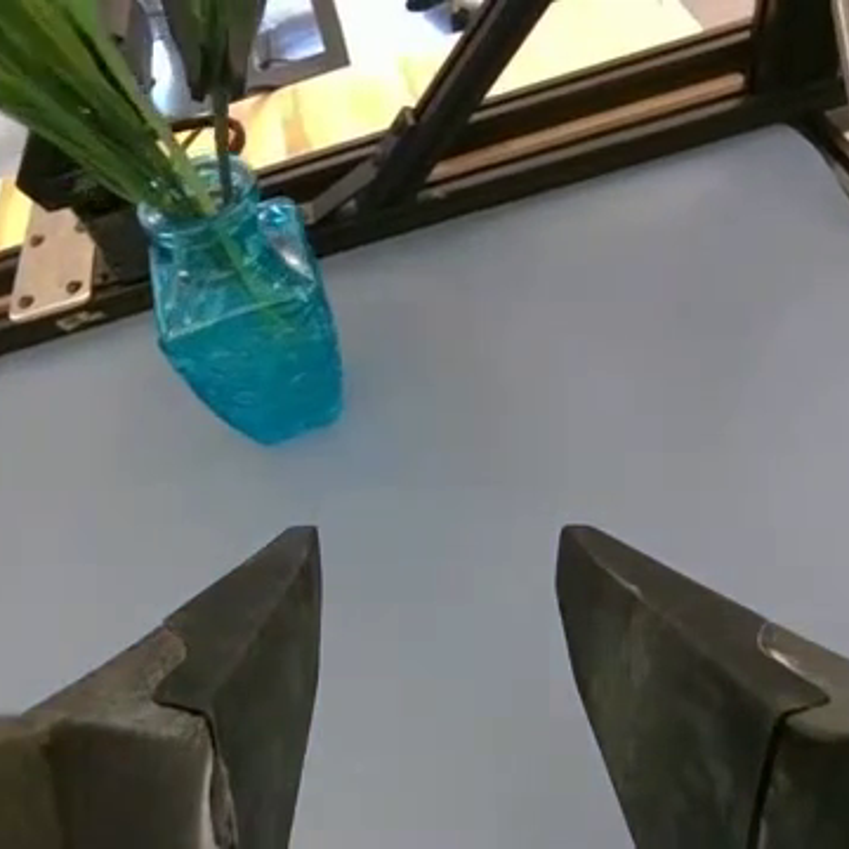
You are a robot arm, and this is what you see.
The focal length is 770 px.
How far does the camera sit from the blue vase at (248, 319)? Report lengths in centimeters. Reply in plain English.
From the viewpoint of this photo, the blue vase at (248, 319) is 29.2 centimeters away.

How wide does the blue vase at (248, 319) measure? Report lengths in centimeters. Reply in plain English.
The true width of the blue vase at (248, 319) is 6.6 centimeters.

